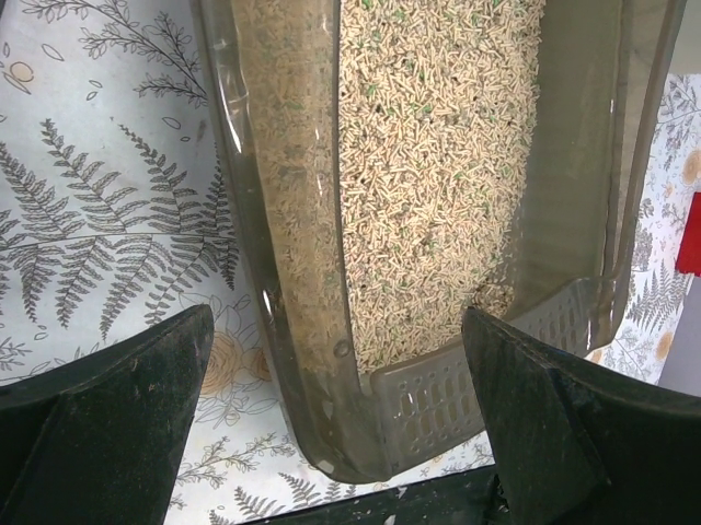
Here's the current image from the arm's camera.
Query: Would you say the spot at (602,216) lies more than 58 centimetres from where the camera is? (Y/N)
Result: N
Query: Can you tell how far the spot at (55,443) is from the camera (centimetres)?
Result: 6.9 centimetres
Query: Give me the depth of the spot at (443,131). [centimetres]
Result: 27.1 centimetres
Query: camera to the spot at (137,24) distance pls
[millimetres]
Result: 186 millimetres
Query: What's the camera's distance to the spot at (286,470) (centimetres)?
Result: 28.8 centimetres
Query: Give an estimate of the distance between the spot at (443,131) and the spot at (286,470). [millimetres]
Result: 246 millimetres
